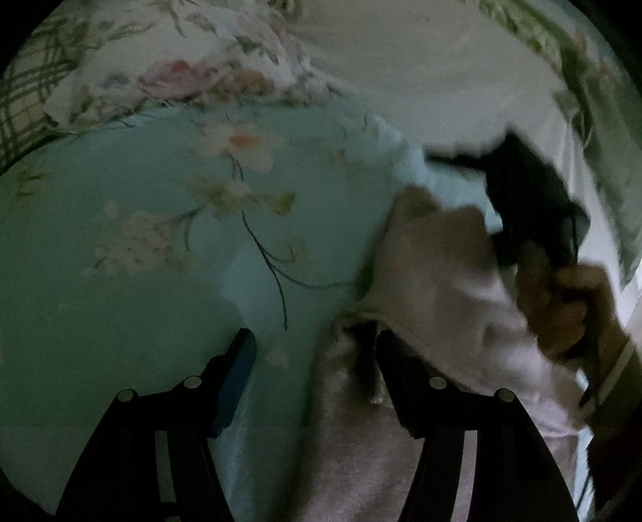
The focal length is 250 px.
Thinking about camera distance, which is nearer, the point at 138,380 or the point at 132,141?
the point at 138,380

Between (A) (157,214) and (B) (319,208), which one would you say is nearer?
(A) (157,214)

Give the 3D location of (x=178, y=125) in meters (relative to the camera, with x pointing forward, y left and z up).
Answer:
(0.195, 0.141, 0.149)

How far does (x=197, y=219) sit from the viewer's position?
0.472ft

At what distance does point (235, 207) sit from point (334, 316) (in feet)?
0.323

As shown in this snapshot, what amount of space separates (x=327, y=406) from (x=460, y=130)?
1.520 ft

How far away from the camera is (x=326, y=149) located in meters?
0.257

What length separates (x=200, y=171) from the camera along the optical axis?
0.559ft

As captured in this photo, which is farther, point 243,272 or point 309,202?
point 309,202

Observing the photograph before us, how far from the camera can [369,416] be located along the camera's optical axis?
10.9 centimetres

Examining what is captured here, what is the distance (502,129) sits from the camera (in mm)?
295

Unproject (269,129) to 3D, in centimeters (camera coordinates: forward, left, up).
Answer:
(24.4, 5.3, 15.8)

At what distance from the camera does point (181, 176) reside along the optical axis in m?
0.159

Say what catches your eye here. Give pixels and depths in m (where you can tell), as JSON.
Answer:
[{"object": "turquoise floral sheet", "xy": [141, 281], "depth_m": 0.106}, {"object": "beige fleece garment", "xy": [433, 273]}]

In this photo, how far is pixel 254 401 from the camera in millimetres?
98

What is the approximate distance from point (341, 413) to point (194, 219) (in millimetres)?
140

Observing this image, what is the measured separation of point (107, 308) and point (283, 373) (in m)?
0.094

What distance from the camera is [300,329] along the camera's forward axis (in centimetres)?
13.0
